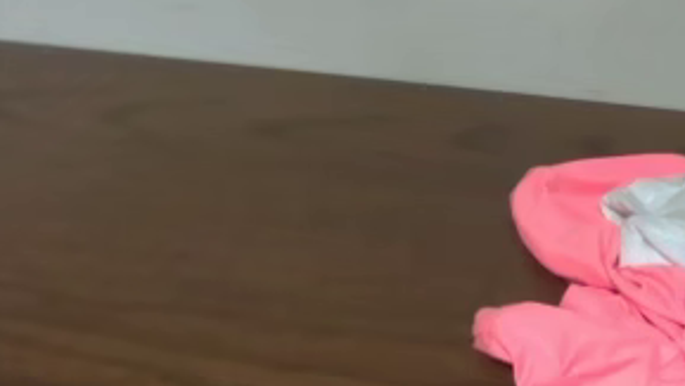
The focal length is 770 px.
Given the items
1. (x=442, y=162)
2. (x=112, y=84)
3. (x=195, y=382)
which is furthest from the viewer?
(x=112, y=84)

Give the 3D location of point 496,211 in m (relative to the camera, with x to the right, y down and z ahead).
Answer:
(0.094, 0.011, 0.459)

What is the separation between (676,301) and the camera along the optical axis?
13.04 inches

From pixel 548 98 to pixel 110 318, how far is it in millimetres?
373

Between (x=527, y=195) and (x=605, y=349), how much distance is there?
149 mm

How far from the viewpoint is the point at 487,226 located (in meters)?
0.444

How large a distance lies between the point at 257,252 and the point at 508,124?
0.748 ft

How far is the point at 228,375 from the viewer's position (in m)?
0.346

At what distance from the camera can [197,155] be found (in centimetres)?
51.4

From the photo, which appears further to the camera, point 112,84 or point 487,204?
point 112,84

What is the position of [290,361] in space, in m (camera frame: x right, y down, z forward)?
(-0.021, 0.075, 0.352)

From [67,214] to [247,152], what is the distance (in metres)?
0.114

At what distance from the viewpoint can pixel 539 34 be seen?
57.7cm

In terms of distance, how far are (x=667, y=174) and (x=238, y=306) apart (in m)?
0.271

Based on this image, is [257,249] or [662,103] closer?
[257,249]

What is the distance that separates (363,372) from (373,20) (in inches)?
13.10

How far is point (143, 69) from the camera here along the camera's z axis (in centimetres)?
62.7

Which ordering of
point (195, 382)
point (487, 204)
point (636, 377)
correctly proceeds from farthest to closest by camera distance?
point (487, 204) → point (195, 382) → point (636, 377)

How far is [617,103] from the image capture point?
0.593 metres

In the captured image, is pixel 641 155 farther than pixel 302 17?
No

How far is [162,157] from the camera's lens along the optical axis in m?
0.511

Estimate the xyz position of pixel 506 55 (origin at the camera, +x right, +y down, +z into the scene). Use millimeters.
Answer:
(129, -108, 592)

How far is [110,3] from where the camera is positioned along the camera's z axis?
638 millimetres
